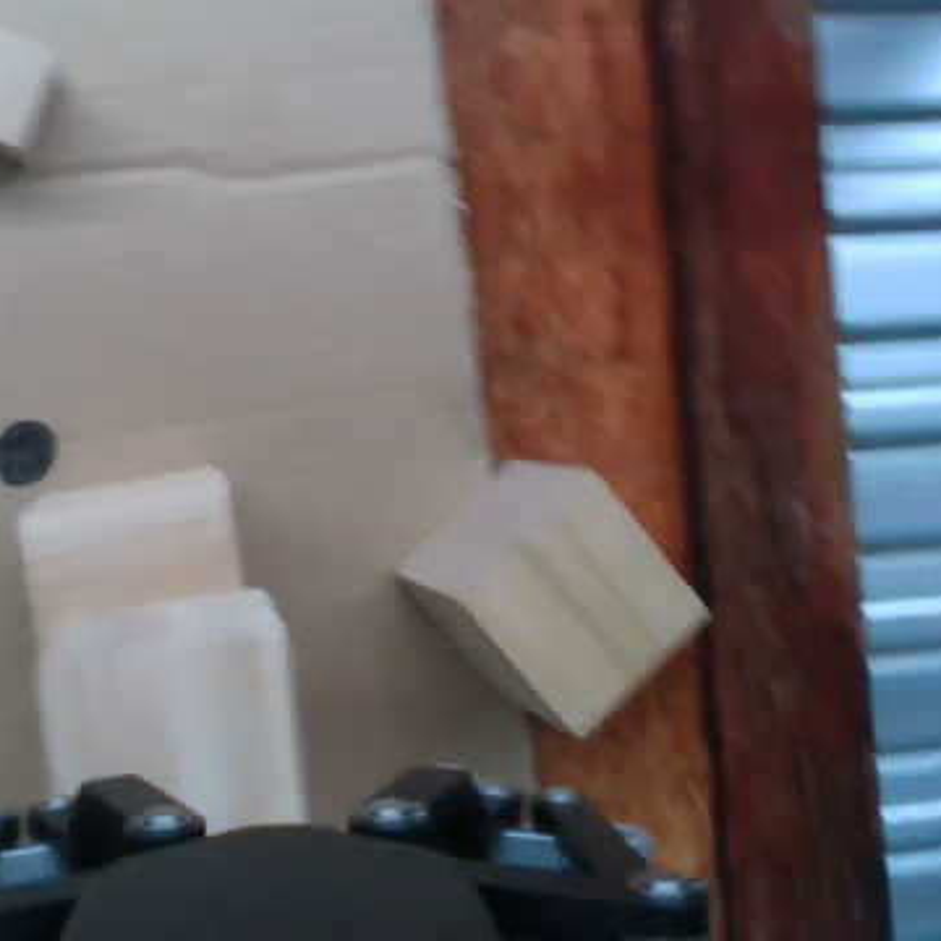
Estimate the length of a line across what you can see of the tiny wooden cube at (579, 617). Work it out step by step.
True size ≈ 7.8 cm
Edge pixels: (474, 503), (641, 684)
Size in the image = √((641 - 474)² + (684 - 503)²) = 246 px
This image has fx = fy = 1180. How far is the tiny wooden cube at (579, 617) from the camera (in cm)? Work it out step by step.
Distance from the camera = focal length × true size / size in the image = 1180 × 7.8 / 246 = 37.4 cm
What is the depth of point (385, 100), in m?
0.398
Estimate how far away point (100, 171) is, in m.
0.387
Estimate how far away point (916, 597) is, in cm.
44.2
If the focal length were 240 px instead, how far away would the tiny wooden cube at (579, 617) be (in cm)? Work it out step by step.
Distance from the camera = focal length × true size / size in the image = 240 × 7.8 / 246 = 7.6 cm
